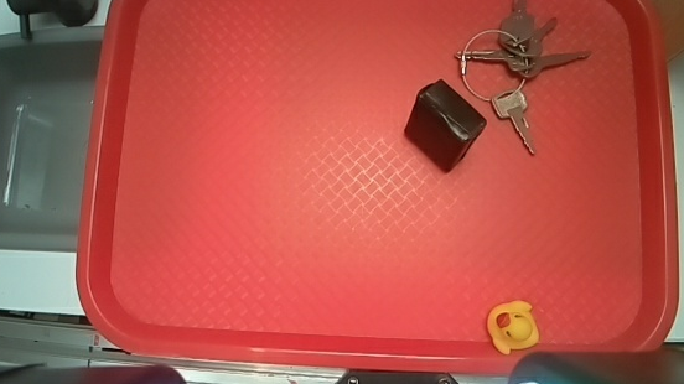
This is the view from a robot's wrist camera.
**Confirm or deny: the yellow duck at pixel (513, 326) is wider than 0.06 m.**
No.

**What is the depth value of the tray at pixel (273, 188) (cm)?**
~30.8 cm.

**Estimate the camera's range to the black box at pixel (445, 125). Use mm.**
~258 mm.

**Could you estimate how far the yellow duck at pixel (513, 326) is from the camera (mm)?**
~287 mm.

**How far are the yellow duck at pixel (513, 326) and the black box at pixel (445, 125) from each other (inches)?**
~5.8 in.

